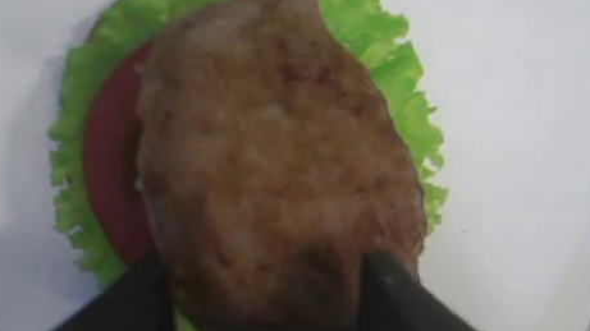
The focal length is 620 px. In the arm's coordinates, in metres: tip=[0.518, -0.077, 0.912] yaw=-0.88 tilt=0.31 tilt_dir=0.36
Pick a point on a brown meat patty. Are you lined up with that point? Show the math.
Brown meat patty: pixel (274, 185)
Where the gripper would land: (268, 300)
Error right in the image ≈ 0.000 m
Error up in the image ≈ 0.023 m
Image right, in the arm's axes = (cos(yaw), sin(yaw)) = (cos(-0.88), sin(-0.88)) = (0.637, -0.771)
Image up, in the arm's axes = (-sin(yaw), cos(yaw)) = (0.771, 0.637)
Move = error right · image right + error up · image up = 0.000 · (0.637, -0.771) + 0.023 · (0.771, 0.637) = (0.018, 0.015) m
Goal = tip + move = (0.518, -0.077) + (0.018, 0.015) = (0.536, -0.062) m
Length of the move = √(0.018² + 0.015²) = 0.023 m
Lined up (within 0.02 m)? 0.023 ≥ 0.02, so no
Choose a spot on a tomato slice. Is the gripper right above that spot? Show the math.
Tomato slice: pixel (113, 161)
Where the gripper would land: (268, 300)
Error right in the image ≈ -0.036 m
Error up in the image ≈ 0.024 m
Image right, in the arm's axes = (cos(yaw), sin(yaw)) = (cos(-0.88), sin(-0.88)) = (0.637, -0.771)
Image up, in the arm's axes = (-sin(yaw), cos(yaw)) = (0.771, 0.637)
Move = error right · image right + error up · image up = -0.036 · (0.637, -0.771) + 0.024 · (0.771, 0.637) = (-0.004, 0.043) m
Goal = tip + move = (0.518, -0.077) + (-0.004, 0.043) = (0.514, -0.034) m
Length of the move = √((-0.004)² + 0.043²) = 0.043 m
Lined up (within 0.02 m)? 0.043 ≥ 0.02, so no
